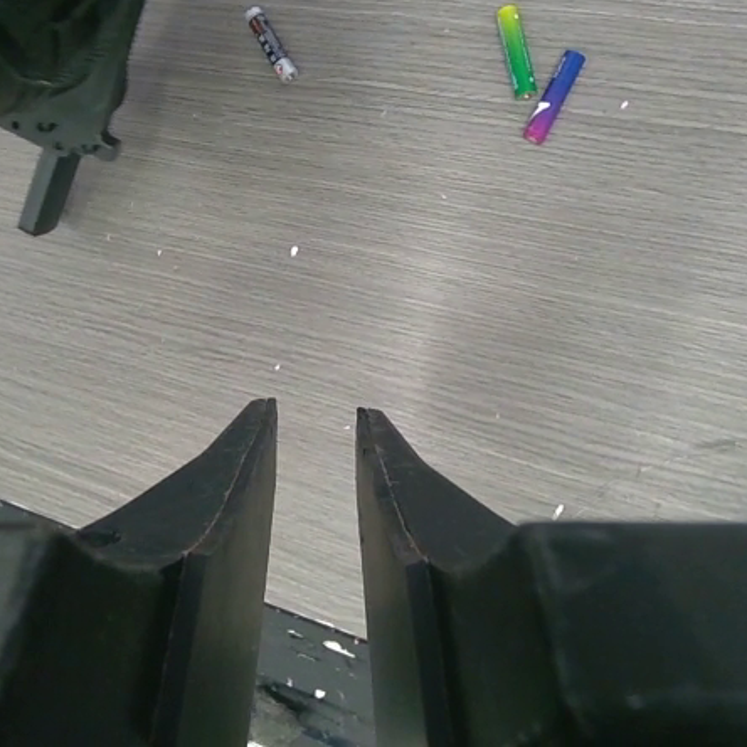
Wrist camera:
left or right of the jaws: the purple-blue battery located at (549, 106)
Right, I think.
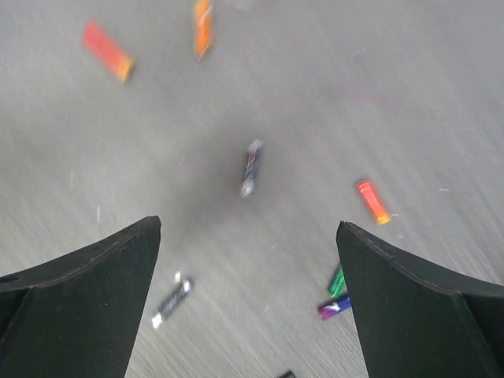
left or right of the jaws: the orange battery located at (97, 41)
Left, I think.
